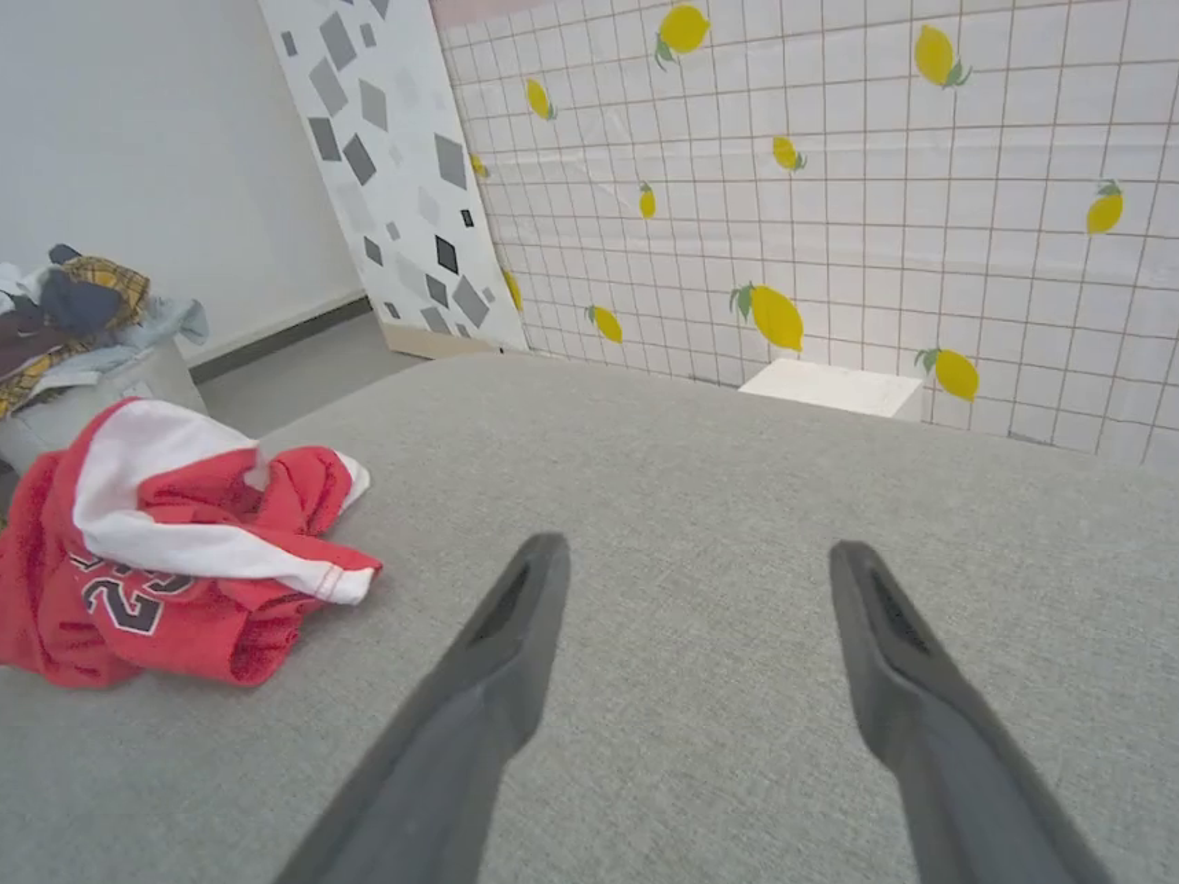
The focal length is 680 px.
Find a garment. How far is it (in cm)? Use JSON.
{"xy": [150, 550], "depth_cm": 27.0}
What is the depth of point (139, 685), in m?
0.288
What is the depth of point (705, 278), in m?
1.010
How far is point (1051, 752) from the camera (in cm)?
19.7
